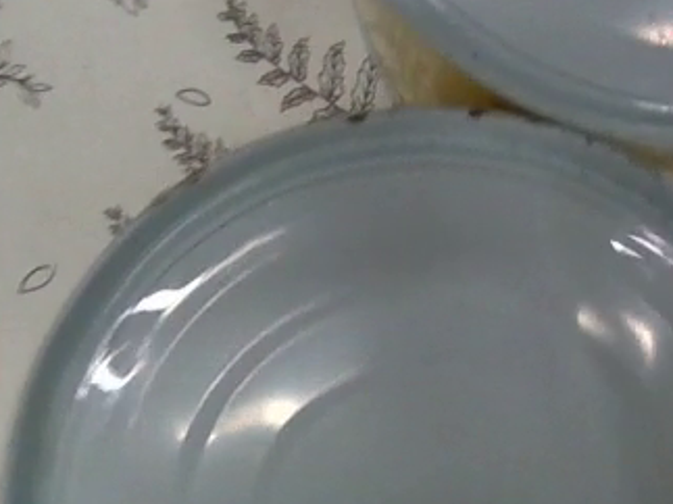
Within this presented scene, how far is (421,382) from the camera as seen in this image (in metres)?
0.066

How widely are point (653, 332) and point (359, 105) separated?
7.4cm

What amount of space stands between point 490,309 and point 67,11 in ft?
0.322

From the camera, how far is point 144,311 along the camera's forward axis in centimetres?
6.9

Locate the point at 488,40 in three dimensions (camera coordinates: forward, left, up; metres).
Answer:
(0.066, -0.012, 0.017)

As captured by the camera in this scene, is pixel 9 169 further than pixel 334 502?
Yes

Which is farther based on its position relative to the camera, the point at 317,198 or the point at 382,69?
the point at 382,69

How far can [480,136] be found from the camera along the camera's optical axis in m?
0.065

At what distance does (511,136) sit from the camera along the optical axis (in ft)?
0.215

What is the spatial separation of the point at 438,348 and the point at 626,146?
2.4cm

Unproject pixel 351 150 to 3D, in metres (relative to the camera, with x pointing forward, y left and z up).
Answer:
(0.066, -0.001, 0.008)

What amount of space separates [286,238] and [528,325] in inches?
0.82

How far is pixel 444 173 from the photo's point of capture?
6.5cm

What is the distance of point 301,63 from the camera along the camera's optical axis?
13.0 cm

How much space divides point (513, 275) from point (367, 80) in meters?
0.070

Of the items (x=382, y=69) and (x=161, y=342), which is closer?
(x=161, y=342)

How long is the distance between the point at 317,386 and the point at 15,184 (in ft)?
0.288

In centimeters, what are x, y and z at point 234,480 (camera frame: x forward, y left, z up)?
(6.8, 0.9, -1.9)

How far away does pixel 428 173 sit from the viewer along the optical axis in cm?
6.5

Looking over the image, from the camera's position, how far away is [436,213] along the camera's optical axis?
0.065 m

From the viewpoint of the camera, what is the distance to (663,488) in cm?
6.5
